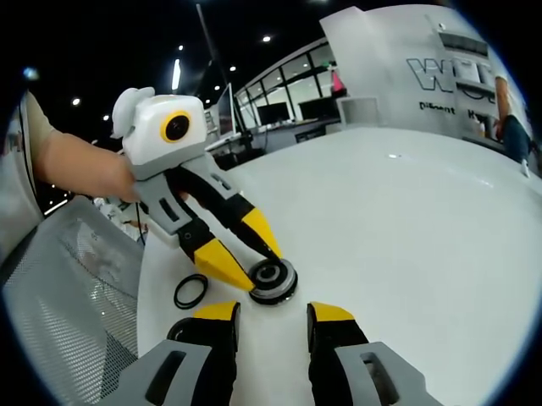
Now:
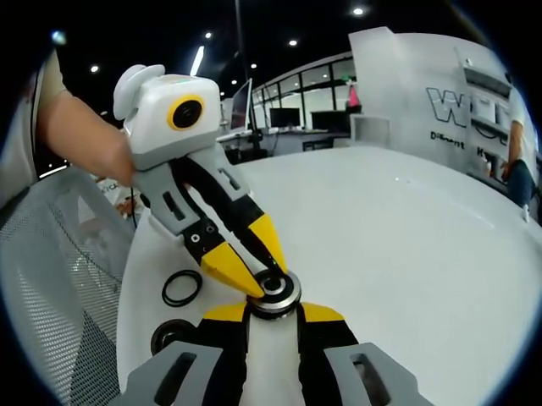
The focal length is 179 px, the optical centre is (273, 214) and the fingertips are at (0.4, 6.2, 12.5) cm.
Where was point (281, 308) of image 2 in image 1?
[277, 293]
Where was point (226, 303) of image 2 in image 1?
[219, 301]
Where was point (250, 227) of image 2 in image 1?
[243, 221]
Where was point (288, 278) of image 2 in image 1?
[282, 265]
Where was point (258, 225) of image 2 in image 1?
[251, 218]
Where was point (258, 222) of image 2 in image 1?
[250, 216]
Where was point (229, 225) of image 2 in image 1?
[224, 223]
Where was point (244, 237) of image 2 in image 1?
[239, 232]
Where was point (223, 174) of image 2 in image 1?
[216, 179]
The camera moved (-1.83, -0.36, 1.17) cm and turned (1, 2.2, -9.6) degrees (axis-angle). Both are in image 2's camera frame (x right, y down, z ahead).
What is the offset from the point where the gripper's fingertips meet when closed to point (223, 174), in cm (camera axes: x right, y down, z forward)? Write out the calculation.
Match in image 1: (216, 179)
Lens distortion: too large to triangulate
Estimated depth ≈ 14.3 cm
Right of the camera = (x - centre x) · depth / focal length = (223 - 273) · 14.3 / 179 = -4.0 cm
Down from the camera = (y - centre y) · depth / focal length = (174 - 214) · 14.3 / 179 = -3.2 cm
From the fingertips = (right, down, depth) - fingertips = (-4.0, -3.2, 14.3) - (0.4, 6.2, 12.5) = (-4.4, -9.4, 1.8) cm
If I closed now, would that point be between the fingertips? no
